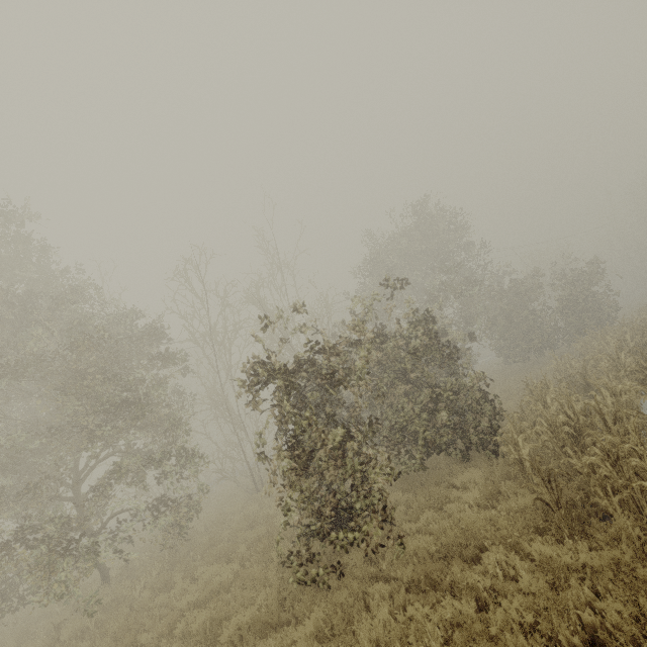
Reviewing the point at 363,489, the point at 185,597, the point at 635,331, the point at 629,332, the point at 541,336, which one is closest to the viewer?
the point at 363,489

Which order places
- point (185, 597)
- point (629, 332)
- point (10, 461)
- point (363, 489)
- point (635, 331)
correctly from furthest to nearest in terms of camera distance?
point (629, 332)
point (635, 331)
point (10, 461)
point (185, 597)
point (363, 489)

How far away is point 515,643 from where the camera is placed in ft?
13.0

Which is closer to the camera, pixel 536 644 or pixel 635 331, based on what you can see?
pixel 536 644

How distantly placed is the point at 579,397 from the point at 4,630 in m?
21.4

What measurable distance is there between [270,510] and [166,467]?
16.2ft

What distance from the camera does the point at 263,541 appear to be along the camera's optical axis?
9.39 m

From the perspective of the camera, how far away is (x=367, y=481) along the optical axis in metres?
6.81

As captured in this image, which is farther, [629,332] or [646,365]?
[629,332]

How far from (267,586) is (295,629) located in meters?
1.36

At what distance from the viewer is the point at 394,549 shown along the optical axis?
6.50m

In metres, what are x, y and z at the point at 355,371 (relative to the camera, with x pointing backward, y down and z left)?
(-6.94, 1.03, -0.68)

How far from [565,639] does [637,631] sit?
75 cm

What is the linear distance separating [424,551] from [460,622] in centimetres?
177

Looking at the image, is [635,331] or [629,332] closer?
[635,331]

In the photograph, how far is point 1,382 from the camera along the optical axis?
9.98m

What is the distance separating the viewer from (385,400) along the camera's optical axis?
11.0 metres

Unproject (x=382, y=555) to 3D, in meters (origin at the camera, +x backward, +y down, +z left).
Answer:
(-7.12, 5.11, -1.30)

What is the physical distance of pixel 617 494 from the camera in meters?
5.34

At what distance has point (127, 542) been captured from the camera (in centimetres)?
1112

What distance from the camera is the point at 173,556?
42.0 ft

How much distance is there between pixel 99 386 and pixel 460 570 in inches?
423

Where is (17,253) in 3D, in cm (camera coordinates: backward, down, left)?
(-1405, -305, 1329)
